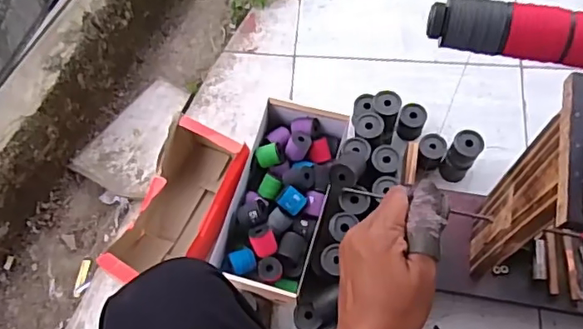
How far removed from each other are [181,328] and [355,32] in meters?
0.73

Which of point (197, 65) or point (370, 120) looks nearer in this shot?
point (370, 120)

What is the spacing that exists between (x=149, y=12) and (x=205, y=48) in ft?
0.41

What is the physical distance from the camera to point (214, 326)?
0.43 metres

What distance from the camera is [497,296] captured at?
75.7 centimetres

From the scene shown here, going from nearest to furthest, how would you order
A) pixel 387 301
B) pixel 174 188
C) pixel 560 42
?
pixel 560 42 → pixel 387 301 → pixel 174 188

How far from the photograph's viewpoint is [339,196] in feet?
2.55

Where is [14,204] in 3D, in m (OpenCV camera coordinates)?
(-0.446, 0.065, 0.863)

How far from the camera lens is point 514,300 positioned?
0.75 meters

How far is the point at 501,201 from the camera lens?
2.161 ft

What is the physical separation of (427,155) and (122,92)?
0.57m

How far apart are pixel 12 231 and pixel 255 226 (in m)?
0.42

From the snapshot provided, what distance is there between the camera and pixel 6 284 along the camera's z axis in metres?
0.87

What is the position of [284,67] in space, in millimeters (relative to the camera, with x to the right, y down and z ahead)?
(-13, -172, 989)

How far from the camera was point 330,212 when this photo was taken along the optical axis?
2.553ft

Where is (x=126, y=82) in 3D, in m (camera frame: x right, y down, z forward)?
(-0.311, -0.152, 1.028)

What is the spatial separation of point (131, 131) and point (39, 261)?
10.60 inches

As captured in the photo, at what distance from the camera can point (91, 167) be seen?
943 millimetres

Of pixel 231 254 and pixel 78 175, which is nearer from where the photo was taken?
pixel 231 254

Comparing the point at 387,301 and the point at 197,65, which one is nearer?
the point at 387,301

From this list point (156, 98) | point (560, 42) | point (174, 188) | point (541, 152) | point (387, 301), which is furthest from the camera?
point (156, 98)

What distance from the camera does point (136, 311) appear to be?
440 mm

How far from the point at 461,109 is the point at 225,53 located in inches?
17.10
